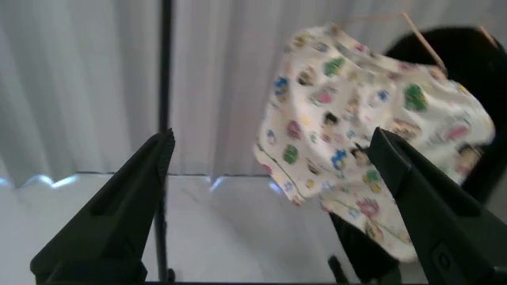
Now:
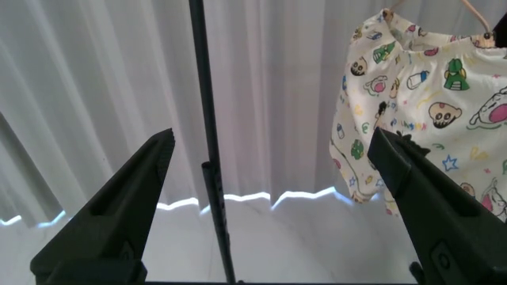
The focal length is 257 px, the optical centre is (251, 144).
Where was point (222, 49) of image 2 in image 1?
[182, 29]
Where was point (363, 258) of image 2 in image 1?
[291, 252]
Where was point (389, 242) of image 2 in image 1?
[315, 238]
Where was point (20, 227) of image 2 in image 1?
out of view
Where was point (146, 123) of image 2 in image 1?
[83, 92]
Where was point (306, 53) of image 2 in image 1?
[267, 51]
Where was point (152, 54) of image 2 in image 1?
[101, 17]
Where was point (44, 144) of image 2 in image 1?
out of view
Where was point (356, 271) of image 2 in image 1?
[284, 263]
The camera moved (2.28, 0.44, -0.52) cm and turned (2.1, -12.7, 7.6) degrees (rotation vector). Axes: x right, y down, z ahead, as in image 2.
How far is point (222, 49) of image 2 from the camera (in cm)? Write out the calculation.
Same point in image 1: (182, 29)
Lens distortion: small
With the camera's turn undone = (182, 29) rotated by (-2.1, 12.7, -7.6) degrees = (228, 50)
Parallax in x = 228 - 222 = 6 px, too small to triangulate
Estimated depth ≈ 100.6 cm
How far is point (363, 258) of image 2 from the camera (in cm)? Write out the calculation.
Same point in image 1: (291, 252)
Lens distortion: small
With the camera's turn undone = (291, 252) rotated by (-2.1, 12.7, -7.6) degrees = (370, 260)
Parallax in x = 370 - 363 = 7 px, too small to triangulate
Estimated depth ≈ 107.1 cm
